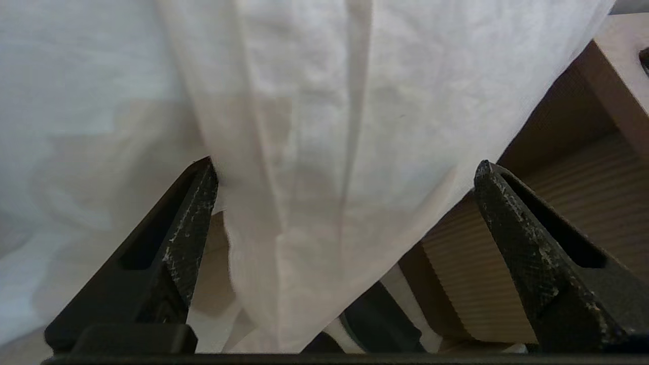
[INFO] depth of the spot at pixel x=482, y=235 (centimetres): 54.3
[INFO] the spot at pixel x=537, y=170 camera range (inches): 19.5
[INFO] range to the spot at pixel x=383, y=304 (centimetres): 70.2
